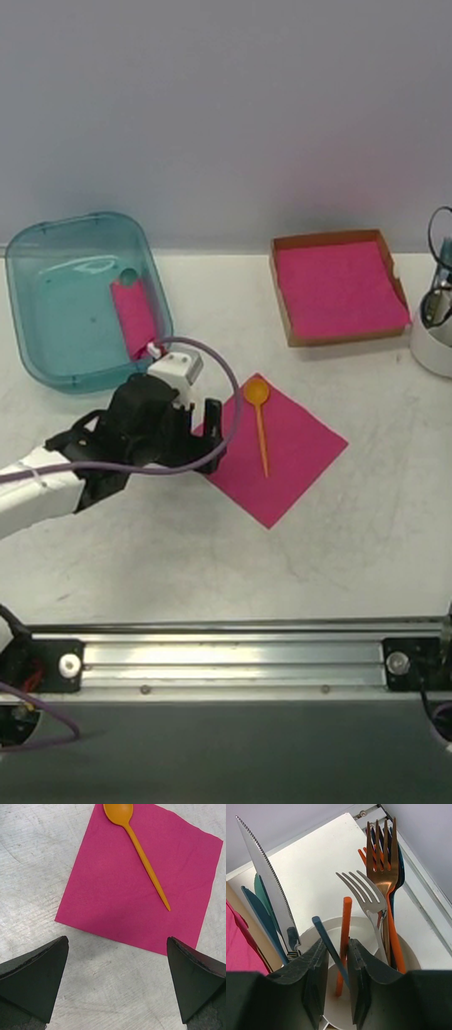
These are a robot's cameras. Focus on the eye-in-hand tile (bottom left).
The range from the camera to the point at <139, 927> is 25.3 cm.
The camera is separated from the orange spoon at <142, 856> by 25.0 cm.
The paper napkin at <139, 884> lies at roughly 25.4 cm from the camera.
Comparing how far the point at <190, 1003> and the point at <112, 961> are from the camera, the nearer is the point at <190, 1003>.
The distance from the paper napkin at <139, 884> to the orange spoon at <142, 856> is 3.8 cm.
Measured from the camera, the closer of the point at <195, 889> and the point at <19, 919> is the point at <19, 919>.
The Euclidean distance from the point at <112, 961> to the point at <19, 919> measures 12.5 cm.
